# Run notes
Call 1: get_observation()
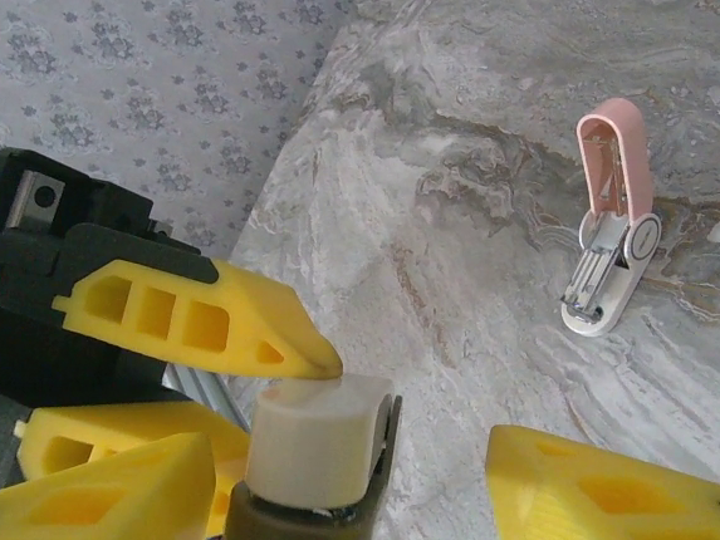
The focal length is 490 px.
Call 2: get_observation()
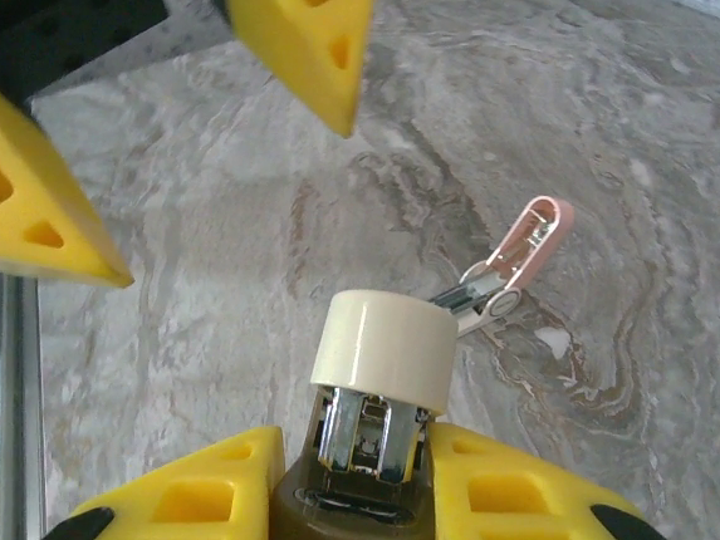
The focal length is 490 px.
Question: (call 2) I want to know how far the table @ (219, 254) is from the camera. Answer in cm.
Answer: 36.0 centimeters

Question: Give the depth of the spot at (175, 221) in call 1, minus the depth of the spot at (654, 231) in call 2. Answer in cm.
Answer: 30.7 centimeters

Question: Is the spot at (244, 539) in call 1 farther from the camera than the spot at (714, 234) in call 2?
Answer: no

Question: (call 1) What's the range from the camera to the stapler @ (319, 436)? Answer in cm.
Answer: 8.1 centimeters

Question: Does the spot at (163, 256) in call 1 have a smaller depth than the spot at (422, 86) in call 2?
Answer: yes

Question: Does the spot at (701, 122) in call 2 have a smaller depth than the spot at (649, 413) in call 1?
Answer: no

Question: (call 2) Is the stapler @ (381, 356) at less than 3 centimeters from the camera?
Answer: no

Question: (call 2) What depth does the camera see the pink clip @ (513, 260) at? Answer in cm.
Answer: 29.5 centimeters

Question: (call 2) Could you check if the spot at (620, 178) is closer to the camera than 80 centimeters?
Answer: yes

